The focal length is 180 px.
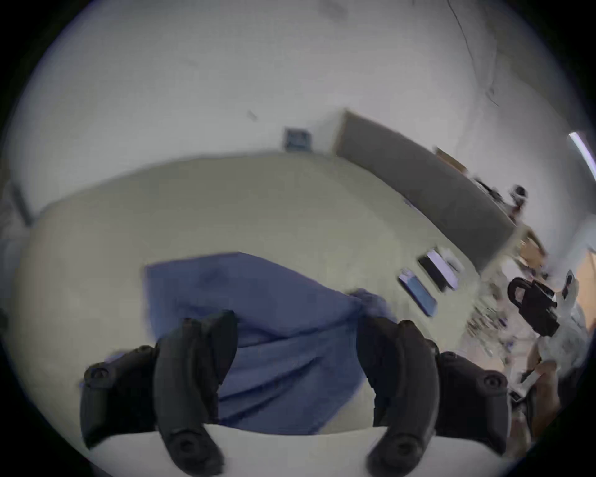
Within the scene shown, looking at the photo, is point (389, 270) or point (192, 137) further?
point (192, 137)

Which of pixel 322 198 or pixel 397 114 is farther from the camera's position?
pixel 397 114

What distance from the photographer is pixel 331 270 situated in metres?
0.410

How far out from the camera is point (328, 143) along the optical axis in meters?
1.085

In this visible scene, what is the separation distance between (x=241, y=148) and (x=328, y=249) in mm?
744

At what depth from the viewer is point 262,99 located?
0.700 meters

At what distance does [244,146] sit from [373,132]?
2.483 feet

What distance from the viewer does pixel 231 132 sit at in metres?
0.747

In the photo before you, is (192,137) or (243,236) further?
(192,137)

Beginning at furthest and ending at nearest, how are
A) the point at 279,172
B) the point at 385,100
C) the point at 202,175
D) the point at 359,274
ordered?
the point at 385,100 → the point at 279,172 → the point at 202,175 → the point at 359,274

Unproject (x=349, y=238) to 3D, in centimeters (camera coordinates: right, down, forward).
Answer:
(15.3, -0.2, 50.9)

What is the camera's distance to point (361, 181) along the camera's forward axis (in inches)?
33.37

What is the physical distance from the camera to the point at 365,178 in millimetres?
887

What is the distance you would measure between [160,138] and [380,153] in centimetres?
115.7

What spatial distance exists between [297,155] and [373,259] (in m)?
0.825

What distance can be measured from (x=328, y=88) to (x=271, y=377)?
1.277 metres

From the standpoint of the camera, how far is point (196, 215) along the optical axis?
0.456 m

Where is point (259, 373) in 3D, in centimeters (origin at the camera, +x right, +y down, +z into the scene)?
(-5.9, 20.3, 21.2)

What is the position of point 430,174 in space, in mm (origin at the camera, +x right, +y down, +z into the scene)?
(632, -308, 653)

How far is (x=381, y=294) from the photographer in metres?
0.383

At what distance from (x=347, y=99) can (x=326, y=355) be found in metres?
1.322

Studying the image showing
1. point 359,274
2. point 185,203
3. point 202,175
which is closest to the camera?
point 359,274

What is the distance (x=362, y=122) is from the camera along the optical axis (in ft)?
3.000
